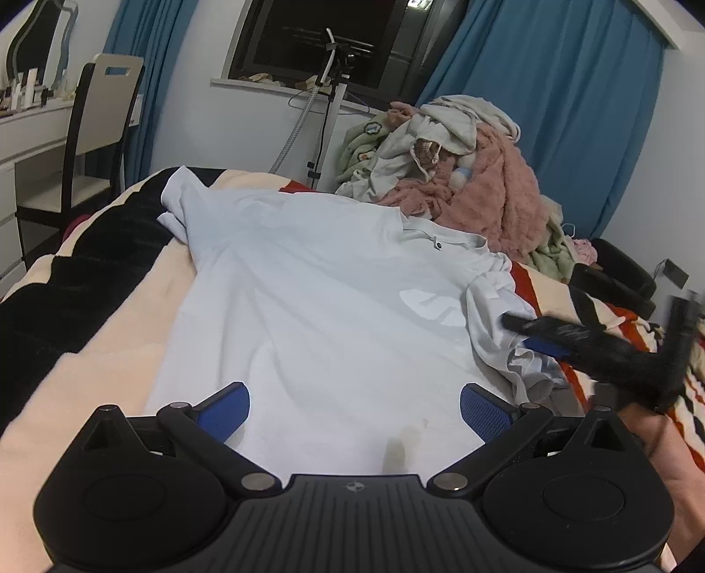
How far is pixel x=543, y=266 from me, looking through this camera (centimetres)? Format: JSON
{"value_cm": 119.1}
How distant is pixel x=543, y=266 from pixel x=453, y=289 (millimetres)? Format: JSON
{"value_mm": 988}
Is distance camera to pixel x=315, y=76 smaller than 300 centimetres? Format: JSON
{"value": true}
